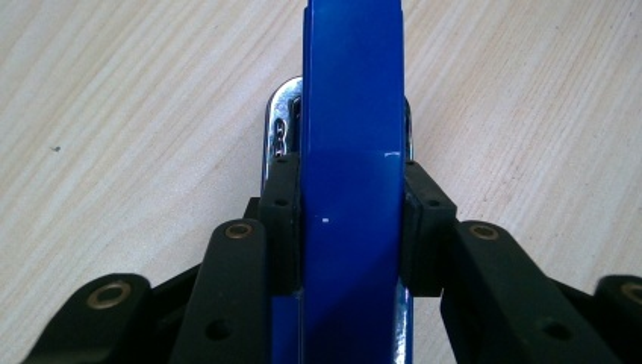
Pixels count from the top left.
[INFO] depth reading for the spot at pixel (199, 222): 13.0 centimeters
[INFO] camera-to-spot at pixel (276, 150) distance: 11.8 centimeters
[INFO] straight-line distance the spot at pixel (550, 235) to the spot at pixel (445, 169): 4.8 centimeters
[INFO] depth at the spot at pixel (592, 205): 13.2 centimeters
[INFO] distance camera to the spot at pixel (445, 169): 13.5 centimeters
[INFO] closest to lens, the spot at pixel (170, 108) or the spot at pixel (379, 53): The spot at pixel (379, 53)
